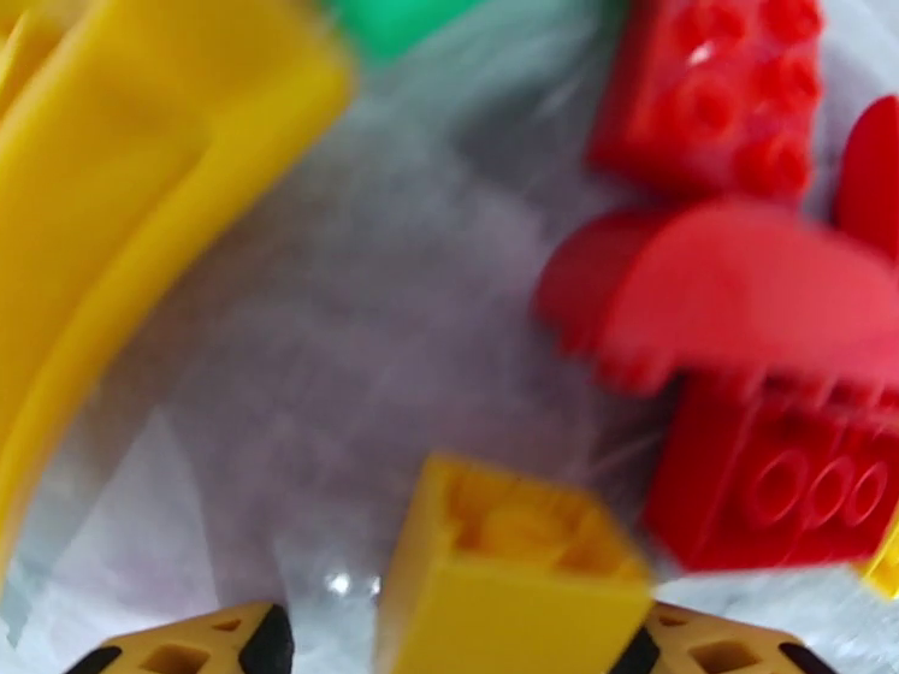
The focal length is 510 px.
The yellow lego @ <508, 603> vs the yellow container @ <117, 218>, closer to tool tip?
A. the yellow lego
B. the yellow container
=> A. the yellow lego
